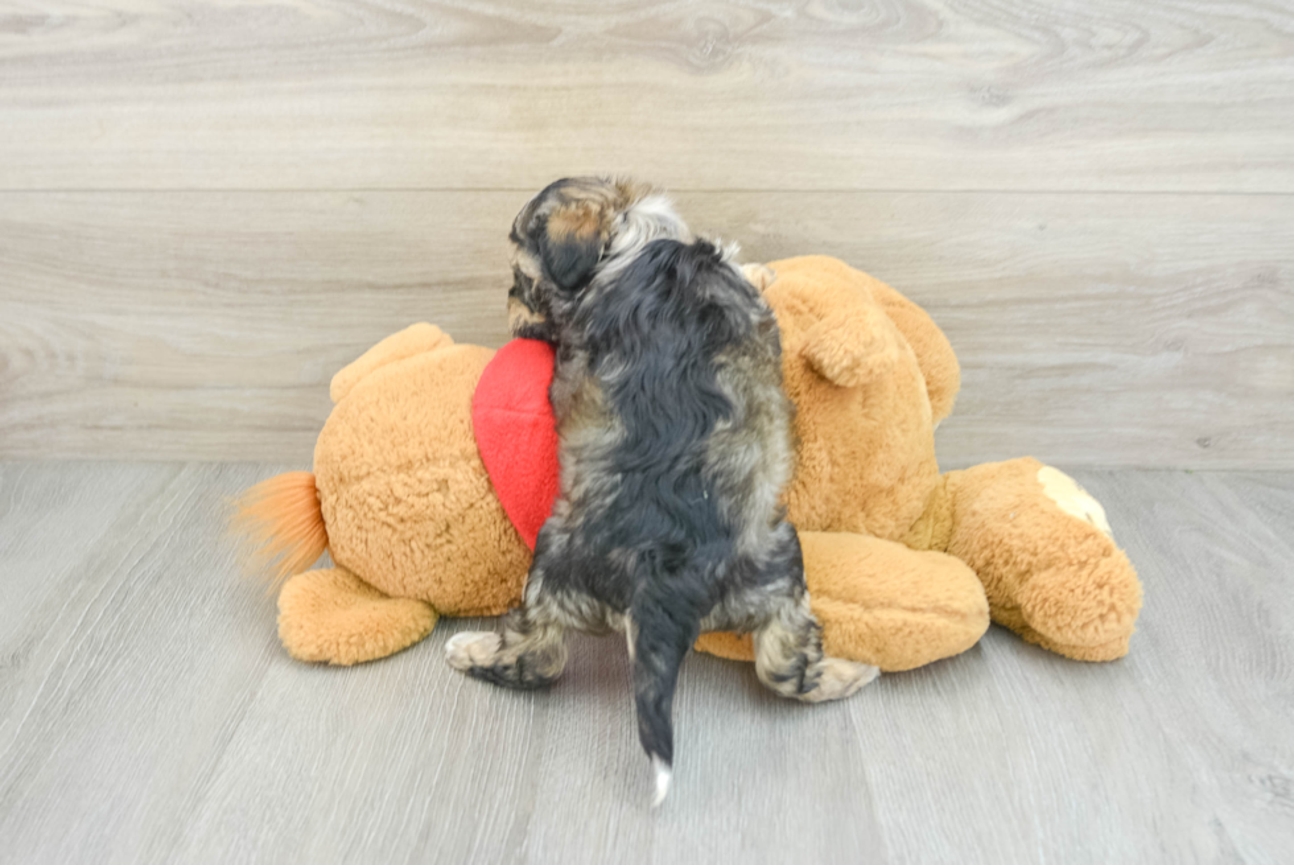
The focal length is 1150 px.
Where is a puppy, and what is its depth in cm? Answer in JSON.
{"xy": [658, 458], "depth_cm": 56.9}
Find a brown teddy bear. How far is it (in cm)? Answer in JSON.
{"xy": [851, 495], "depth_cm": 65.0}
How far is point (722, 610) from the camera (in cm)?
58.2
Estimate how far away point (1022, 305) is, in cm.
78.7
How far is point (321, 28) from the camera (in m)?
0.72
